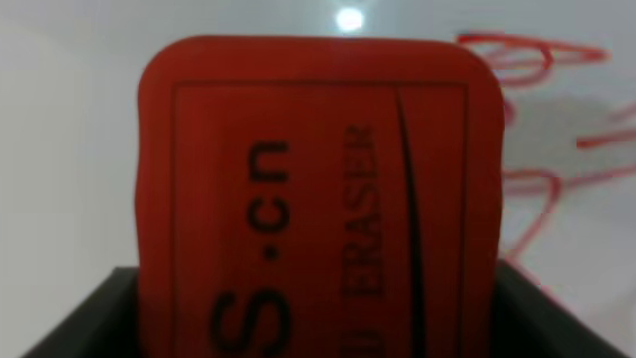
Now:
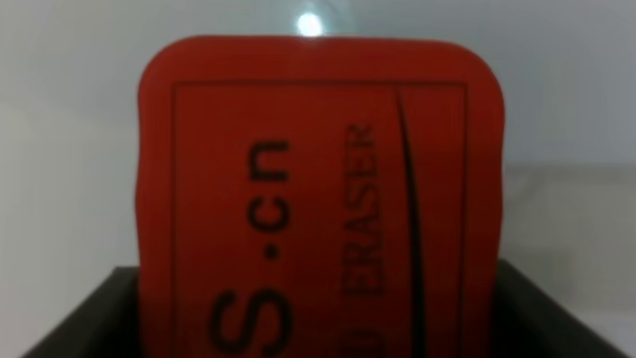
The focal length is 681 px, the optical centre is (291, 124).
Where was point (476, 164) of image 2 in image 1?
moved
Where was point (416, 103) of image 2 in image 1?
moved
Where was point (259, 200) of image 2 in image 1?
moved
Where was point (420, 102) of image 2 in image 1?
moved
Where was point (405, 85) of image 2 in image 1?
moved
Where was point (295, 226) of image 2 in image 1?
moved
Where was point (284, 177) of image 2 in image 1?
moved
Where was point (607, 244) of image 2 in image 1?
out of view
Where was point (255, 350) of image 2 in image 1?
moved
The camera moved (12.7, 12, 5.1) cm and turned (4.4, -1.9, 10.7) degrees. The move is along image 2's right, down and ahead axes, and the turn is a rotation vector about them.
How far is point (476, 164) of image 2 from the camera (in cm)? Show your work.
Match in image 1: it moved, so can't triangulate
Estimated depth ≈ 11.3 cm
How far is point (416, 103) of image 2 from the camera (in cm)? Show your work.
Match in image 1: it moved, so can't triangulate
Estimated depth ≈ 11.2 cm
